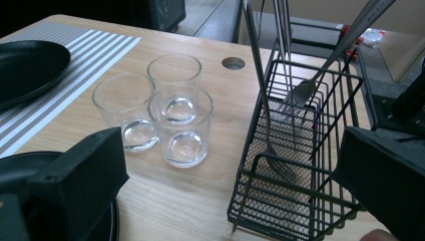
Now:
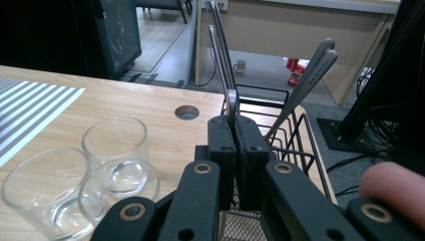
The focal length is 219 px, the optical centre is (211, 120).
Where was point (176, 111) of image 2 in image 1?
[223, 62]
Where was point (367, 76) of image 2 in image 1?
out of view
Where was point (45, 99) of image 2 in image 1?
[109, 45]
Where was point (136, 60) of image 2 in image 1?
[180, 24]
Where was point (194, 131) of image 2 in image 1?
[239, 79]
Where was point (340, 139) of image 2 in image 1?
[390, 117]
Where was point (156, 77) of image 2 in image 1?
hidden
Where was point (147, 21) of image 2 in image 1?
out of view
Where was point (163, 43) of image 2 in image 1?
[207, 7]
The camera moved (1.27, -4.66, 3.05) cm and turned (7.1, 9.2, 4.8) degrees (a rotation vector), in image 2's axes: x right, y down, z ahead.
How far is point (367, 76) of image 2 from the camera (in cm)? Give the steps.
In image 1: out of view, so can't triangulate
Depth ≈ 171.2 cm
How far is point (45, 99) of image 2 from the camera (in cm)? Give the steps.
In image 1: (109, 45)
Lens distortion: small
With the camera's turn undone = (109, 45) rotated by (-7.1, -9.2, -4.8) degrees = (61, 79)
Parallax in y = 79 − 99 = -20 px
Pixels from centre = 79 − 120 = -41 px
Depth = (focal length × move down − pixels from centre × move ahead) / parallax = (219 × (-4.66) − (-41) × 3.05) / (-20) = (-1020.54 − (-125.05)) / (-20) = -895.49 / (-20) = 44.8 cm
